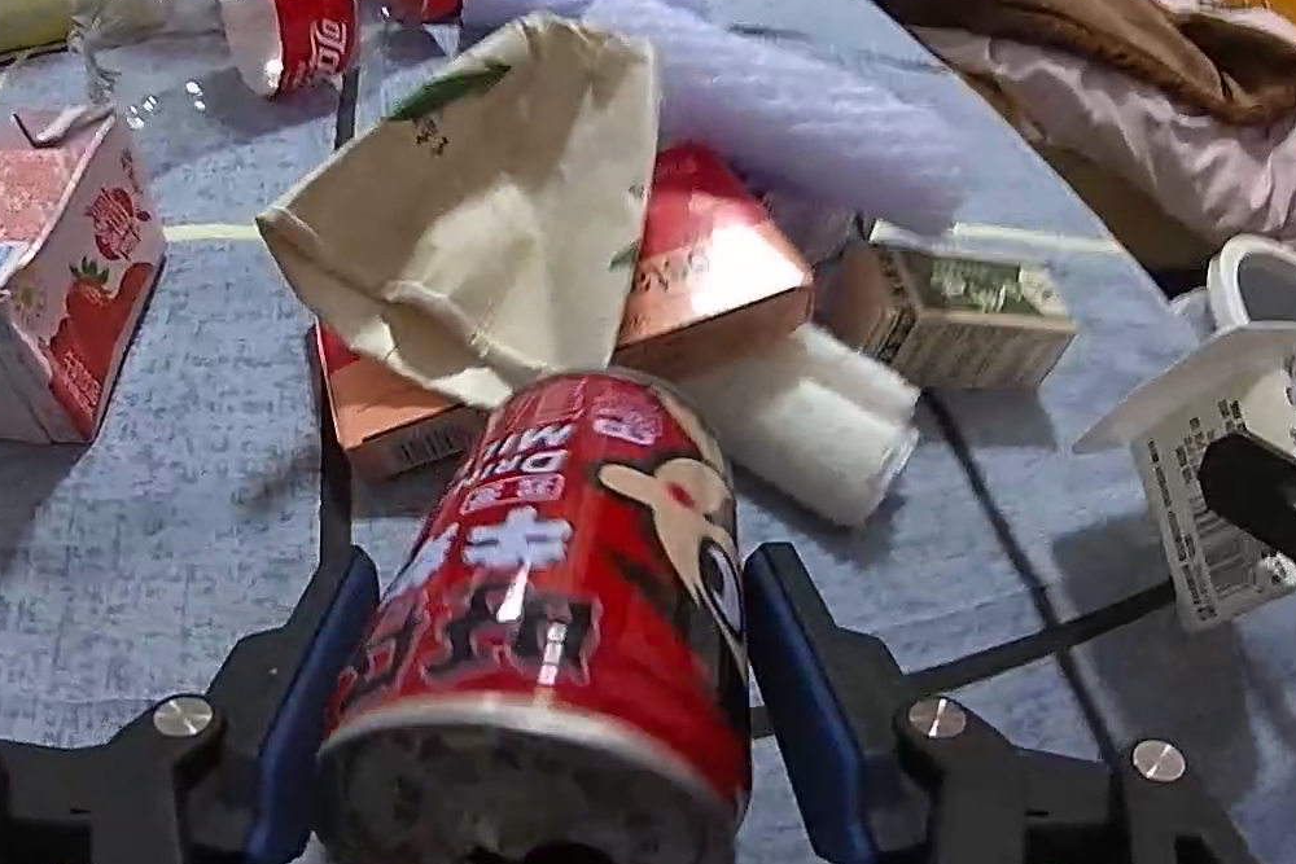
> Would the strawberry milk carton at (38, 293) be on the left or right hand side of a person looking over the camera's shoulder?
left
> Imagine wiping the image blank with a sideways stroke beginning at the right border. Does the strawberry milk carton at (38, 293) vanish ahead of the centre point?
no
